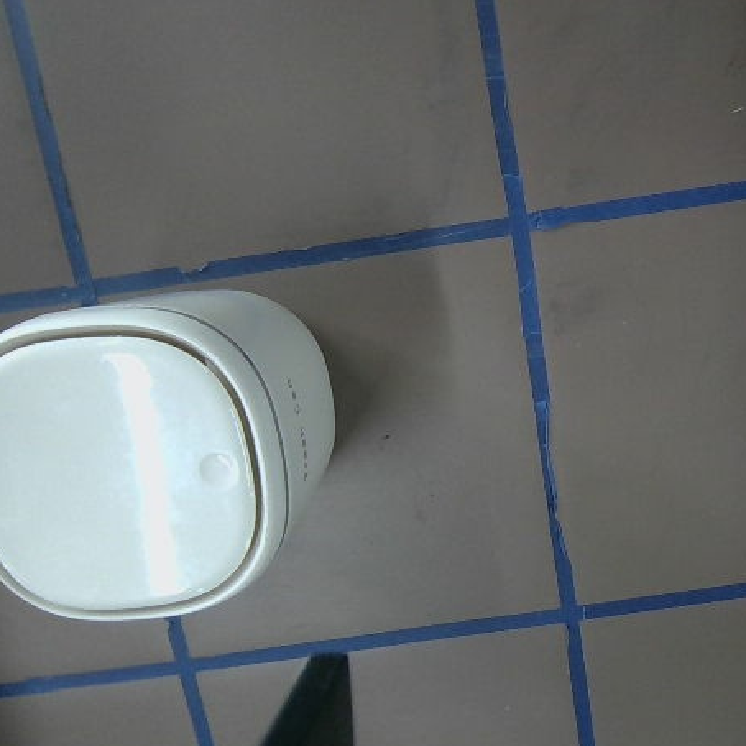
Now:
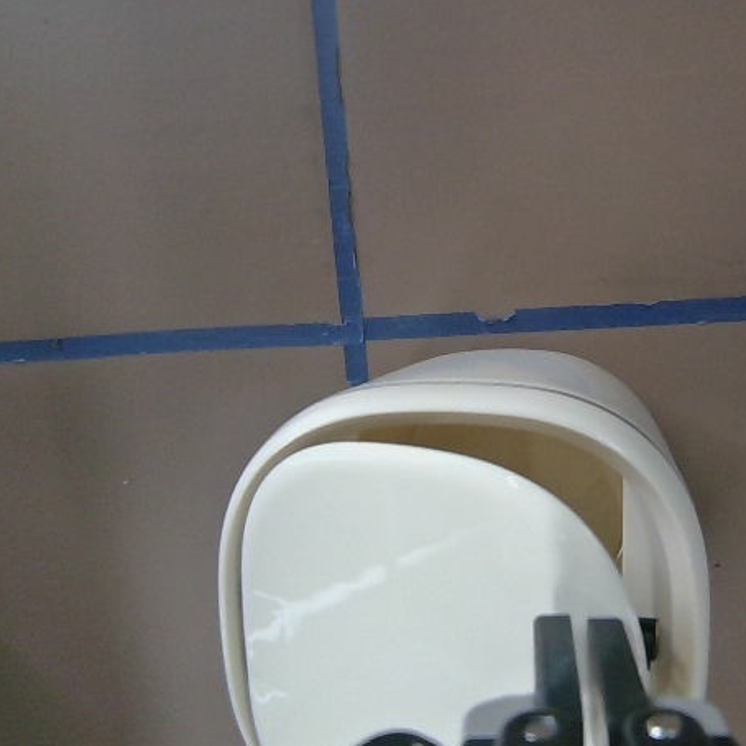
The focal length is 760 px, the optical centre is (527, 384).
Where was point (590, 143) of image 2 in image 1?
[242, 133]
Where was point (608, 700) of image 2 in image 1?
on the gripper
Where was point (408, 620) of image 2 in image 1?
[74, 462]
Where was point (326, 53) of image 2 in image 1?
[30, 79]
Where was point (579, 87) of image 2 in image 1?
[227, 92]
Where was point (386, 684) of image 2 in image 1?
[71, 507]
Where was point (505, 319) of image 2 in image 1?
[200, 270]
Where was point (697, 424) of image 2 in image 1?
[355, 334]
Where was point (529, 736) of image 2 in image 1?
on the gripper
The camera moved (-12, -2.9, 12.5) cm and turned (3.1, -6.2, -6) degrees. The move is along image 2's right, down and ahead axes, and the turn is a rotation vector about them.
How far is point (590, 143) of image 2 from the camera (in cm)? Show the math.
In image 1: (242, 133)
Lens distortion: small
With the camera's turn undone = (242, 133) rotated by (-3.1, 6.2, 6) degrees = (360, 162)
Disparity in x = 360 - 590 = -230 px
Pixels from centre = 360 - 527 = -167 px
Depth = (focal length * move right - pixels from centre * move ahead) / disparity = (760 * (-12) - (-167) * 12.5) / (-230) = (-9120 - (-2087.5)) / (-230) = -7032.5 / (-230) = 30.6 cm
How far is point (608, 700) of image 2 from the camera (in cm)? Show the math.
In image 1: it moves with the camera, so can't triangulate
Depth ≈ 12.6 cm
